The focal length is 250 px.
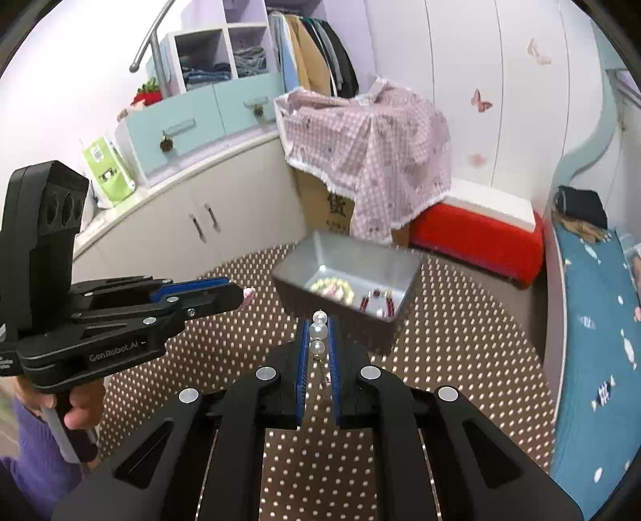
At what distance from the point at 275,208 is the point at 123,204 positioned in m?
0.68

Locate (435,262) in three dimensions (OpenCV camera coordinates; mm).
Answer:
(176, -7, 334)

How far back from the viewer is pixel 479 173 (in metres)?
1.15

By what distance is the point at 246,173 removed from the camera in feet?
3.03

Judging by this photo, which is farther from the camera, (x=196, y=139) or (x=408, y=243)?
(x=408, y=243)

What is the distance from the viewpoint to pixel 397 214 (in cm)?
95.9

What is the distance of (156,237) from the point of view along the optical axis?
71.7 cm

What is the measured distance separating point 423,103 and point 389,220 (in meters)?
0.68

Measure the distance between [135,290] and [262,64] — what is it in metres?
1.27

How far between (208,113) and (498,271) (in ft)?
5.18

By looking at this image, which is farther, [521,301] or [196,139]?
[521,301]

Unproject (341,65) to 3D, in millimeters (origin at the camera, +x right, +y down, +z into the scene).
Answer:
(146, -1127, 1043)

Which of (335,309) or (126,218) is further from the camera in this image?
(126,218)

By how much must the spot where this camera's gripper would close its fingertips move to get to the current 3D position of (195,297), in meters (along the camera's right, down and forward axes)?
(-0.073, -0.018, 0.005)

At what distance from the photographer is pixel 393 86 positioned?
1068 mm

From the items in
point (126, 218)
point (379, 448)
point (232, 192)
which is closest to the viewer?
point (379, 448)

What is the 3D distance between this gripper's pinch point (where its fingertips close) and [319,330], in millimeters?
14

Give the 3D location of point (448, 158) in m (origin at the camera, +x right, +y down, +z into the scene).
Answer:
(0.702, -0.574, 1.091)

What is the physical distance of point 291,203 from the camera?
1.18 metres

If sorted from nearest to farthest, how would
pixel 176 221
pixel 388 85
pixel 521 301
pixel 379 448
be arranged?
pixel 379 448 < pixel 176 221 < pixel 521 301 < pixel 388 85

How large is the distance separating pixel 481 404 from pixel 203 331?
34.6 cm

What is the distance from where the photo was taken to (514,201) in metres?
0.99

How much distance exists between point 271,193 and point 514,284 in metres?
1.39

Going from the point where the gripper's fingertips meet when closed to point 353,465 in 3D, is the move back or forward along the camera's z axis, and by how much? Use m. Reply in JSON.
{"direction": "forward", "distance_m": 0.035}

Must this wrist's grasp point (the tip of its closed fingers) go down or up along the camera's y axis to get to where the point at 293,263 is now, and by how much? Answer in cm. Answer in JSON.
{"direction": "up", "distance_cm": 4.0}

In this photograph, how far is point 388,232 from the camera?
2.939 ft

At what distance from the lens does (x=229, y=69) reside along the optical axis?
2.474 ft
